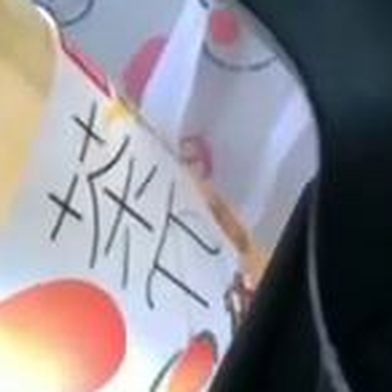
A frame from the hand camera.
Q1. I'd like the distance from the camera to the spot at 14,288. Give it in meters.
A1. 0.159

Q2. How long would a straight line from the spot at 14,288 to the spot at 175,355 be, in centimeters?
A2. 4.9

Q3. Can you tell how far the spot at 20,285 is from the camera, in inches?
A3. 6.3

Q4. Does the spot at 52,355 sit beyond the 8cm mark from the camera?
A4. Yes.

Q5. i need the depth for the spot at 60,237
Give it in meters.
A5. 0.161

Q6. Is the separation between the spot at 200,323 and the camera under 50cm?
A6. Yes.

